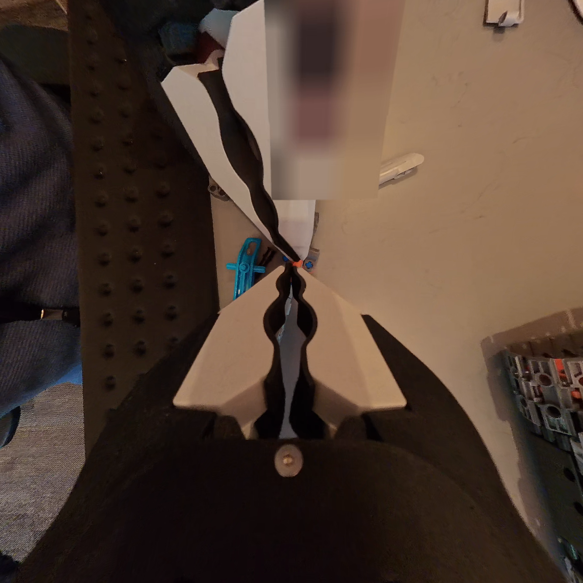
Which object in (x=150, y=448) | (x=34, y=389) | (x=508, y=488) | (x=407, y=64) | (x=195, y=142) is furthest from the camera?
(x=34, y=389)

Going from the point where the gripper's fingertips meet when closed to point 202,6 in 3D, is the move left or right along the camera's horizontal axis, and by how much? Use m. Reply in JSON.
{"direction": "left", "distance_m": 0.033}

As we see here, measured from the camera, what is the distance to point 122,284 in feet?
0.561

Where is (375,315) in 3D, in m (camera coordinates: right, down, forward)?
(0.059, 0.017, 0.173)

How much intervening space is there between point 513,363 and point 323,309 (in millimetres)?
128

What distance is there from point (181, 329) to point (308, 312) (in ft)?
0.343

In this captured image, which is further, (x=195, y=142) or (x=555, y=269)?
(x=555, y=269)

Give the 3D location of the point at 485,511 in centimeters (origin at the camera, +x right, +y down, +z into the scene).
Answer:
(3.6, 4.1, 4.6)

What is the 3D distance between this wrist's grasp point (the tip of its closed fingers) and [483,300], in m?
0.132

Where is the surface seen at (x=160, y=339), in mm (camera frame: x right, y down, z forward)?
(-88, 32, 165)

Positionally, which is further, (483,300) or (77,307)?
(77,307)

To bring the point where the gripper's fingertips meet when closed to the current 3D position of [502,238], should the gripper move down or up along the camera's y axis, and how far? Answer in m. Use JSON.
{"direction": "up", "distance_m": 0.021}

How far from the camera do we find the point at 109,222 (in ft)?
0.576

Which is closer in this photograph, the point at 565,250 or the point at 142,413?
the point at 142,413

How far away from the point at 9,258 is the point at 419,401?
27.0cm

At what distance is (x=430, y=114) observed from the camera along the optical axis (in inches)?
7.07

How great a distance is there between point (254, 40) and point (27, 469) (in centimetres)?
163.0

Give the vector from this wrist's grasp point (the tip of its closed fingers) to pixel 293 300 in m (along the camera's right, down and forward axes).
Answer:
(0.001, 0.022, 0.027)

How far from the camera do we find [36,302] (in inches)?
7.74

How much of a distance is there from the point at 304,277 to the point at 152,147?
156 mm

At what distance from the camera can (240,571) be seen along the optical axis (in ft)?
0.121

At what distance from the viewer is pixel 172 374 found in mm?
71

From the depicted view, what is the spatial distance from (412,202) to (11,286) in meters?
0.303

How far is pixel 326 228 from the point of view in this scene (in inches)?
7.13

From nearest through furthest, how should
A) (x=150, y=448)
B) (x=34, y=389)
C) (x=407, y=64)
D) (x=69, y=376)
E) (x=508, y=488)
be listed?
1. (x=150, y=448)
2. (x=508, y=488)
3. (x=407, y=64)
4. (x=34, y=389)
5. (x=69, y=376)

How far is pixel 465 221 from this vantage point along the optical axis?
6.74 inches

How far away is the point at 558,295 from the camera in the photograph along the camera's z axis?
0.162 metres
